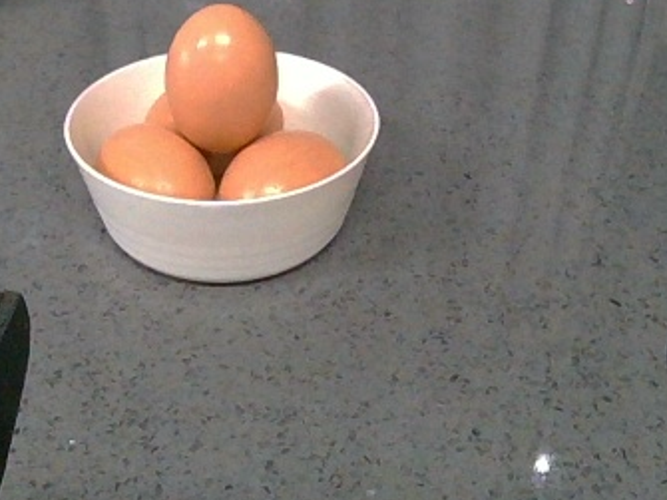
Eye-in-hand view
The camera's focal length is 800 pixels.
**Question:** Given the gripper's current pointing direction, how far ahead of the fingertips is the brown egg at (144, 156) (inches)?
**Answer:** 6.7 in

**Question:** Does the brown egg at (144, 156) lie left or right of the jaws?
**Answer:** Left

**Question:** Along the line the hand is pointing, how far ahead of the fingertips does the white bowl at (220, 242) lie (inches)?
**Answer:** 5.6 in

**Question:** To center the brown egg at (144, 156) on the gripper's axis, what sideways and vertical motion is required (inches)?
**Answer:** Left 2.2 in, then down 3.1 in

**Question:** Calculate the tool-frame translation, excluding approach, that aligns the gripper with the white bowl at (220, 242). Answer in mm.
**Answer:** Left 26 mm, then down 97 mm

